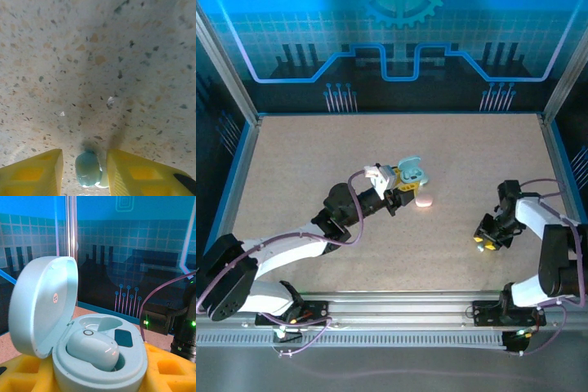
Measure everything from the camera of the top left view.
the pale blue earbud at [88, 168] camera depth (centimetres) = 9
